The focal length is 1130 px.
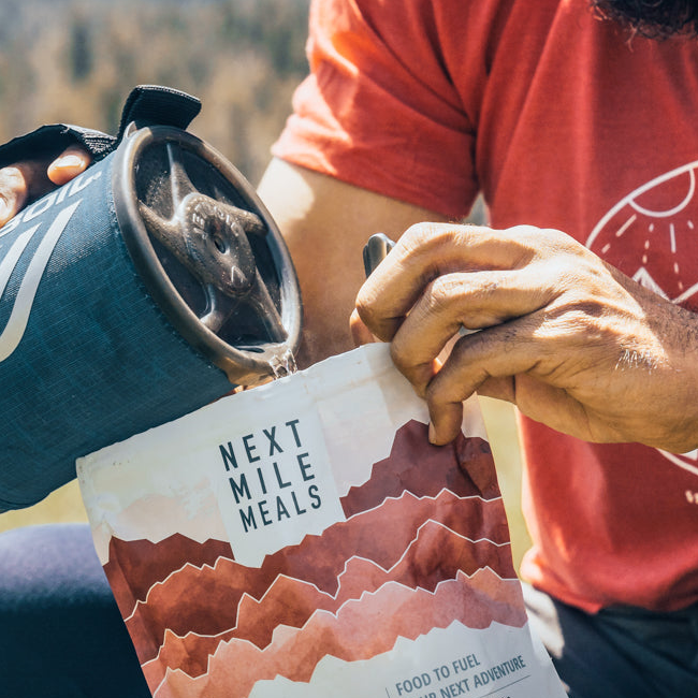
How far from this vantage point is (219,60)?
44.7 m

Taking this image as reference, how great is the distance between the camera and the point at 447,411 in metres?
1.12

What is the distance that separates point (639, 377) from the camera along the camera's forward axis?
108 cm

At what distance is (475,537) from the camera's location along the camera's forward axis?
1.18 metres

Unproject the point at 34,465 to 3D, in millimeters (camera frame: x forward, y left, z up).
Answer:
(1128, 317, -118)

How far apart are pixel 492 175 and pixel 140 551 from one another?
29.0 inches

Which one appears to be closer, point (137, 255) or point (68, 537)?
point (137, 255)

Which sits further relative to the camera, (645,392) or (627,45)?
(627,45)

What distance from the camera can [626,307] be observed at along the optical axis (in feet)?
3.56

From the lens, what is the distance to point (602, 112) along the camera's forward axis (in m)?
1.41

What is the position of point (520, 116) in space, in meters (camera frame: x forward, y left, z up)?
(1.47, -0.22, 0.30)

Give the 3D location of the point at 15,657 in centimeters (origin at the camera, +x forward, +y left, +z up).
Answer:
(137, 41, -38)

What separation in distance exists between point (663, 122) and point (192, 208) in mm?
612

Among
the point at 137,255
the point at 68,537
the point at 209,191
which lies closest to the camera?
the point at 137,255

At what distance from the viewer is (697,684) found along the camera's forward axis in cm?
135

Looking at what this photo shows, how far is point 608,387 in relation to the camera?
108cm

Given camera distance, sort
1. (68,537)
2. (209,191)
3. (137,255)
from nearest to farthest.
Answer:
(137,255) → (209,191) → (68,537)

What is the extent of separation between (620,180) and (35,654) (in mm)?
921

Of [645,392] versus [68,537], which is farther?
[68,537]

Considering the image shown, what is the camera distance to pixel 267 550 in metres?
1.11

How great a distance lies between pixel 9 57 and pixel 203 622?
161 ft

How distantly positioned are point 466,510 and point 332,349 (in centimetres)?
38

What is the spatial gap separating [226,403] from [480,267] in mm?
276
